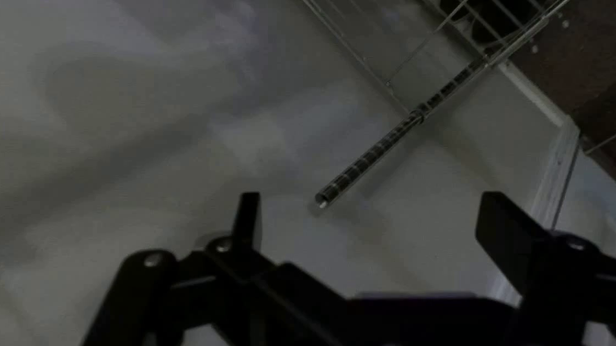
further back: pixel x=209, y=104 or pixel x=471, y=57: pixel x=471, y=57
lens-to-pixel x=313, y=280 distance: 9.5 cm
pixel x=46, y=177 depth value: 39.1 cm
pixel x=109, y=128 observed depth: 45.0 cm
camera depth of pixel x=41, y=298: 33.6 cm
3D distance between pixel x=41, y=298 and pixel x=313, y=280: 34.1 cm
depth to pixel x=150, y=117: 48.1 cm
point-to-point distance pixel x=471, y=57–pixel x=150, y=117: 84.8 cm
